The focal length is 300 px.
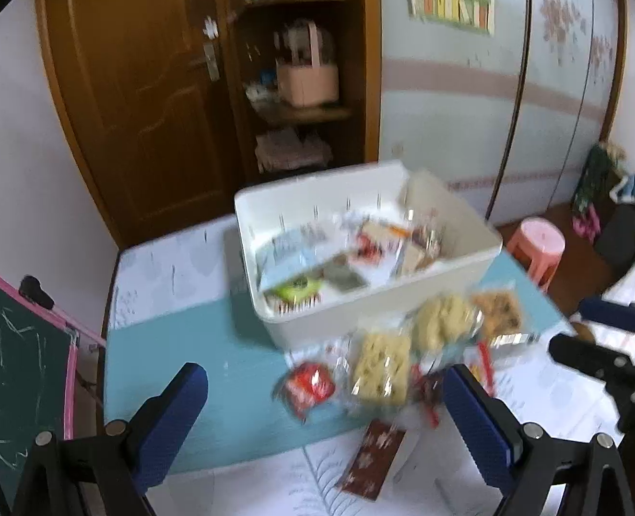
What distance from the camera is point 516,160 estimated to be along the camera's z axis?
122.9 cm

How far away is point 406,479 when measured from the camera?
221 millimetres

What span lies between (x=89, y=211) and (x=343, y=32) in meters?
1.421

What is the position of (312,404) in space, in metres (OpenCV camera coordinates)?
(-0.005, 0.149, 0.275)

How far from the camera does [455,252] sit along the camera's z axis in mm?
425

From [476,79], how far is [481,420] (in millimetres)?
1238

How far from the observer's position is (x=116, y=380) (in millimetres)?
311

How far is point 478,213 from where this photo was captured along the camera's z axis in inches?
55.37

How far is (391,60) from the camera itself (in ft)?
2.497

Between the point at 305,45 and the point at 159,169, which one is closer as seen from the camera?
the point at 305,45

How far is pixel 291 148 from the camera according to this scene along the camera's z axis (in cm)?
122.2

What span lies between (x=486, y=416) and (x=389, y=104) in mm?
994

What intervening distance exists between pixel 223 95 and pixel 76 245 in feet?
3.232

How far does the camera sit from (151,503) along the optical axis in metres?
0.197

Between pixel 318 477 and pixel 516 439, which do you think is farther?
pixel 318 477

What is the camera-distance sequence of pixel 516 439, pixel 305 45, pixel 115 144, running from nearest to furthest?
1. pixel 516 439
2. pixel 305 45
3. pixel 115 144

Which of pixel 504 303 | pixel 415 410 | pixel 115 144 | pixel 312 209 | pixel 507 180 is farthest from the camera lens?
pixel 507 180

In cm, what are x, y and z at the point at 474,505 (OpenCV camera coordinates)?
(16.0, 24.5, 18.5)

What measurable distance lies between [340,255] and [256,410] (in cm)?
20.6

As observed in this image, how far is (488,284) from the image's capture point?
0.394 metres

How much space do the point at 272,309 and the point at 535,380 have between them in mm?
360

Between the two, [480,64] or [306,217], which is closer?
[306,217]

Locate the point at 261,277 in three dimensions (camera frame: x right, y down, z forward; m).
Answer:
(-0.066, 0.022, 0.342)
